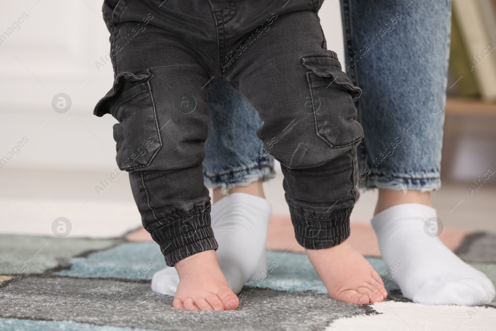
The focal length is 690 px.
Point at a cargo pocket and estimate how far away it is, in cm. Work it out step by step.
Position in the image: (133, 120)
Endpoints: (127, 72), (140, 169)
Size in the image = √((140 - 127)² + (169 - 72)²) = 98 px
Actual size ≈ 13.3 cm
Distance from the camera = focal length × actual size / size in the image = 690 × 13.3 / 98 = 93.6 cm
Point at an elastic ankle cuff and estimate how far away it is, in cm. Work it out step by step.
Position in the image: (185, 237)
Endpoints: (160, 245), (211, 228)
Size in the image = √((211 - 160)² + (245 - 228)²) = 54 px
Actual size ≈ 7.3 cm
Distance from the camera = focal length × actual size / size in the image = 690 × 7.3 / 54 = 93.3 cm
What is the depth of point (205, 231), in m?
0.941
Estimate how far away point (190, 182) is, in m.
0.934
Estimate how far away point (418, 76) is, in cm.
113.2
